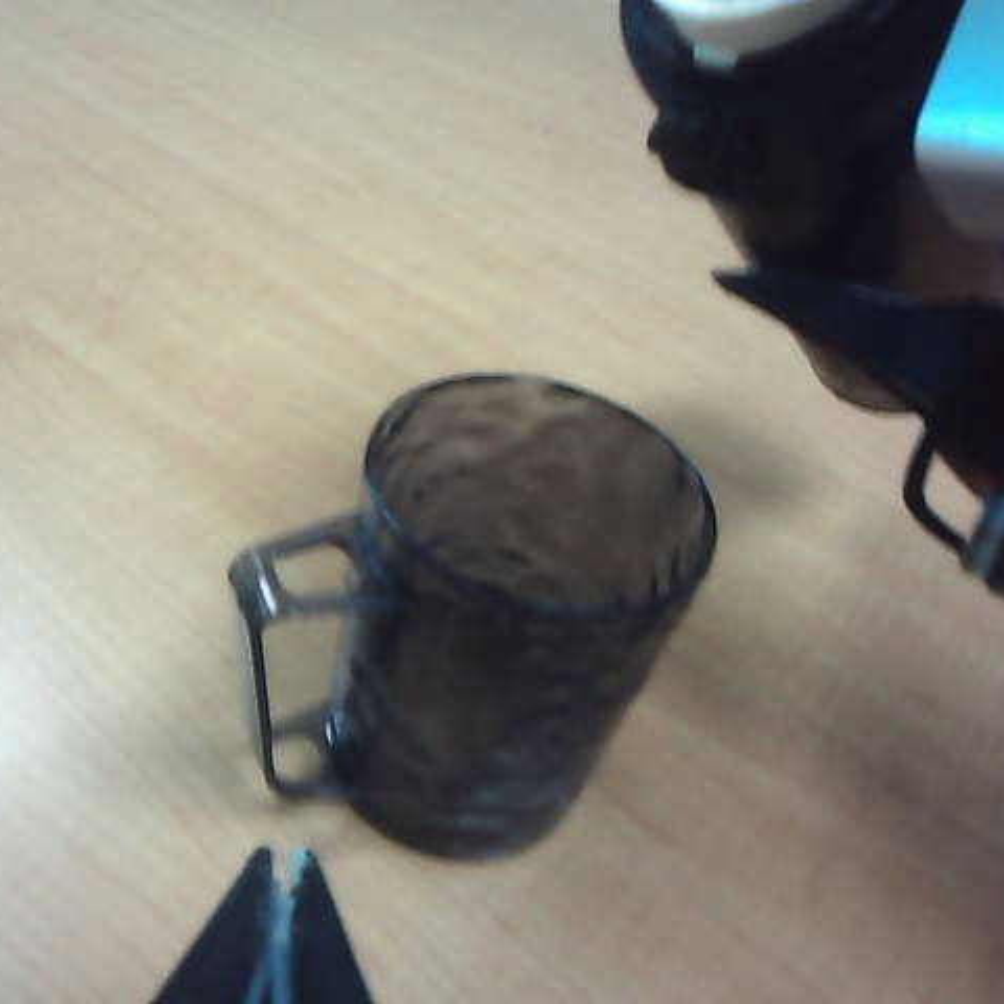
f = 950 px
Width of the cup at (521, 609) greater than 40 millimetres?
yes

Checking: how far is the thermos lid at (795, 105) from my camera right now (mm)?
I'd say 163 millimetres.

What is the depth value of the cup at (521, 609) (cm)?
Close to 17.6 centimetres.

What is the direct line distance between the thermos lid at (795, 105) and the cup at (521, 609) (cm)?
Best guess: 9.9 centimetres.

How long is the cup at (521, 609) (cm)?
Roughly 11.8 centimetres at its longest.

